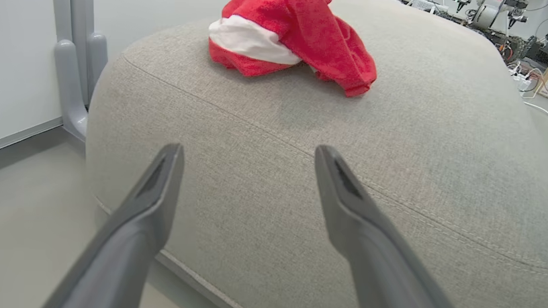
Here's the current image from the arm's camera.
1. How far is the grey seat located at column 414, row 174 away from the wall post located at column 78, row 41? No need to be exact. Reply in plain English.
The grey seat located at column 414, row 174 and the wall post located at column 78, row 41 are 65 cm apart.
2. Tell me how far it is between point column 145, row 73 and point column 113, row 227. No need to be exact. Reply in plain English.
Taking depth into account, point column 145, row 73 and point column 113, row 227 are 34 cm apart.
3. What distance is point column 145, row 73 from the camera at? No need to be exact. Reply in plain English.
The range from the camera to point column 145, row 73 is 38 cm.
4. If you measured straight from point column 320, row 58 to point column 388, row 15 with a ruler, what would you get? No need to be exact. Reply in plain English.
The distance from point column 320, row 58 to point column 388, row 15 is 49 cm.
5. Which is further off, the grey seat located at column 414, row 174 or the wall post located at column 78, row 41? Reply in plain English.
Depth comparison of the grey seat located at column 414, row 174 and the wall post located at column 78, row 41: the farther is the wall post.
